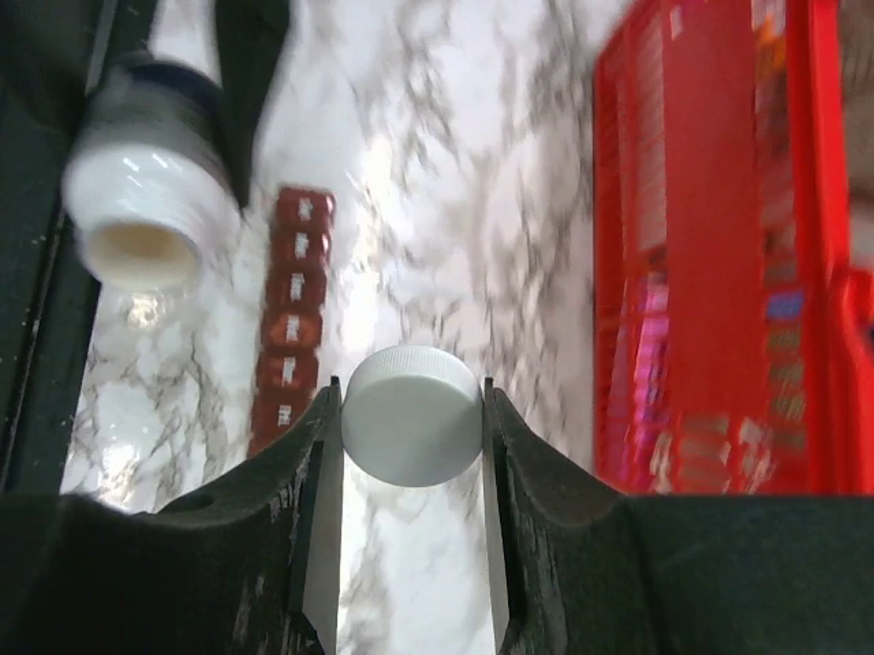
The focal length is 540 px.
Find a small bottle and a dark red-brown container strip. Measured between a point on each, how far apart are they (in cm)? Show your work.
Small bottle: pixel (150, 205), depth ≈ 15.7 cm
Dark red-brown container strip: pixel (287, 378), depth ≈ 35.4 cm
Gap in the image plane ≈ 7.1 cm
Depth gap = 35.4 - 15.7 = 19.7 cm
Total distance = √(gap in the image plane² + depth gap²) = √(7.1² + 19.7²) = 20.9 cm
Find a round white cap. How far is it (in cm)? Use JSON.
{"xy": [411, 416], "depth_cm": 13.8}
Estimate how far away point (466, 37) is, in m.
0.447
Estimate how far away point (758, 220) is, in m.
0.265
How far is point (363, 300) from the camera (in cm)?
39.8
